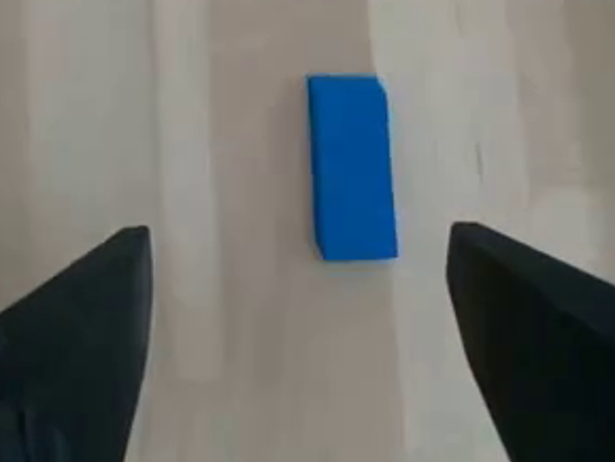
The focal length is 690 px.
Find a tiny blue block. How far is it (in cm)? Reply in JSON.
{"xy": [350, 167], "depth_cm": 16.5}
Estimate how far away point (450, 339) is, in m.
0.168
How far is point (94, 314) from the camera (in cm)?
7.8
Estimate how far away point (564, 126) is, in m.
0.187
